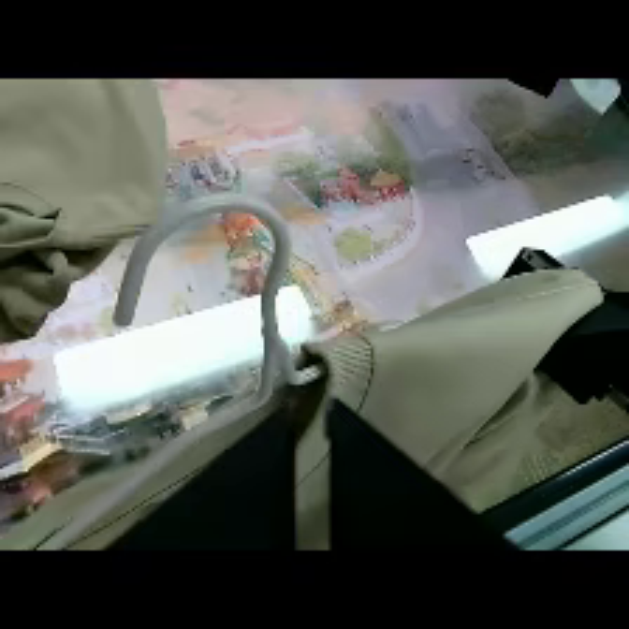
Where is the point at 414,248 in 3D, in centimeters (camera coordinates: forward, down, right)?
(83.9, -9.6, 15.0)

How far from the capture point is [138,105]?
2.452 feet

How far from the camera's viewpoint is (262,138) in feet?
2.807

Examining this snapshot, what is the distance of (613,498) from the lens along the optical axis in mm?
761

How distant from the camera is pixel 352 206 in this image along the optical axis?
2.769 ft

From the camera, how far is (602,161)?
100.4 centimetres

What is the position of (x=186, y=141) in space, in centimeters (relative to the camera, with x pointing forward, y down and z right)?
(82.2, -22.4, -13.0)

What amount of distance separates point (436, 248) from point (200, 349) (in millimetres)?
336

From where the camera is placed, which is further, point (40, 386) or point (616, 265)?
point (616, 265)

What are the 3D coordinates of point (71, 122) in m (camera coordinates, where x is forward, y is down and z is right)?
(0.720, -0.217, -0.237)

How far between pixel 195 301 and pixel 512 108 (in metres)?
0.599

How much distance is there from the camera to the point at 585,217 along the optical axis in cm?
93.9

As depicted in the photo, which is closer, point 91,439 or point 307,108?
point 91,439

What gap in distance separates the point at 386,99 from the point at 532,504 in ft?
1.874

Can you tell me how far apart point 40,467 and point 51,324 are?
14.6cm

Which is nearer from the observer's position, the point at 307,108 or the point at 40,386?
the point at 40,386

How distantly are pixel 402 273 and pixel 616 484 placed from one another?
1.125ft

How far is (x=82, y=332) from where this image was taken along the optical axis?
2.233ft

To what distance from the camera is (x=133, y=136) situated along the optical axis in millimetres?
743

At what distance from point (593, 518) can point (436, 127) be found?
54.8 cm

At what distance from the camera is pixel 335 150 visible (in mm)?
878
